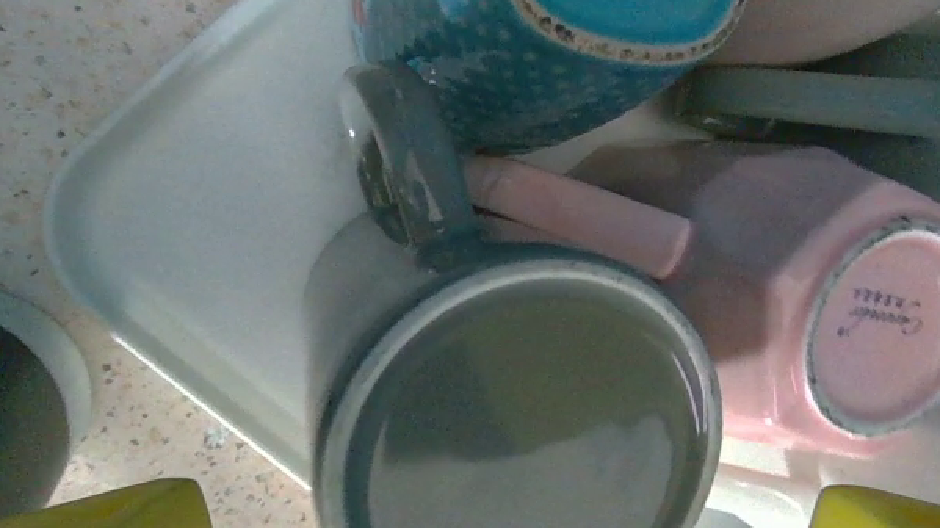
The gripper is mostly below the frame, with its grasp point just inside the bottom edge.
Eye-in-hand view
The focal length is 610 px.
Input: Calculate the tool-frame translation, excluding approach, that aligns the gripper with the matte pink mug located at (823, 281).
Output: Shift 6cm right and 2cm up.
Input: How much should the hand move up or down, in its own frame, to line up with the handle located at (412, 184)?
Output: Move the gripper 4cm up.
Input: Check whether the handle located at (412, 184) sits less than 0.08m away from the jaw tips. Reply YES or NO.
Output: YES
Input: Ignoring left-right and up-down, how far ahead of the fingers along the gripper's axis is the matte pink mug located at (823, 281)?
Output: Approximately 4cm.
